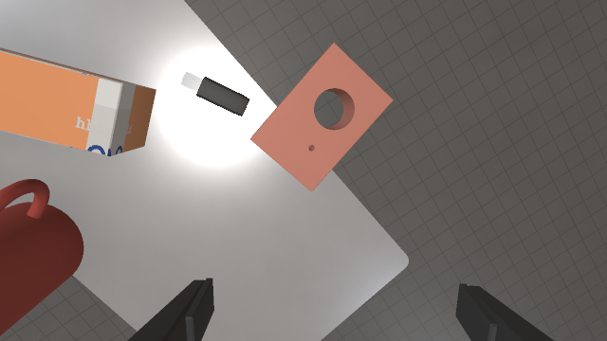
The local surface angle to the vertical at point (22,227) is 0°.
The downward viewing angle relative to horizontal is 79°.
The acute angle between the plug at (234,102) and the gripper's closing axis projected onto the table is 25°.
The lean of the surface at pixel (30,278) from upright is 0°.
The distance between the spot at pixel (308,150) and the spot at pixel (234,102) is 2.9 inches.
